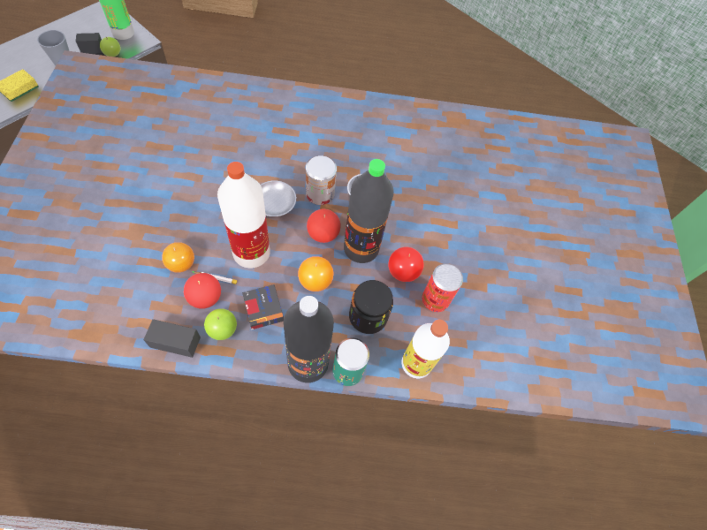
Measured point to point, the box at column 172, row 337 and the bottle at column 368, row 213 are 0.47 m apart.
The segment joining point column 439, row 294 and point column 472, row 430 has a length of 1.02 m.
The distance separating point column 361, row 262 and point column 395, row 405 is roughly 0.91 m.
